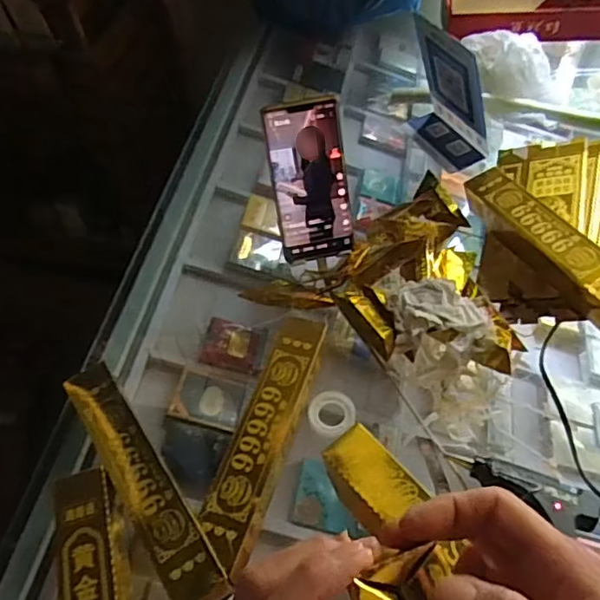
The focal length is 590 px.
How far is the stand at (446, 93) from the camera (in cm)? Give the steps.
Opposite edges: (443, 31), (454, 171)
Real size across the view ≈ 16.9 cm
Size in the image = sqrt((454 - 443)^2 + (171 - 31)^2) = 140 px
Depth = focal length * real size / size in the image = 590 * 16.9 / 140 = 71.2 cm
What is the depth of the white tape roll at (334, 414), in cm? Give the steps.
Opposite edges: (307, 413), (356, 413)
Real size across the view ≈ 4.5 cm
Size in the image = 356 - 307 = 49 px
Depth = focal length * real size / size in the image = 590 * 4.5 / 49 = 54.2 cm
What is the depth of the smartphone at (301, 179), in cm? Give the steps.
Opposite edges: (298, 101), (322, 257)
Real size across the view ≈ 15.5 cm
Size in the image = sqrt((322 - 298)^2 + (257 - 101)^2) = 158 px
Depth = focal length * real size / size in the image = 590 * 15.5 / 158 = 57.9 cm
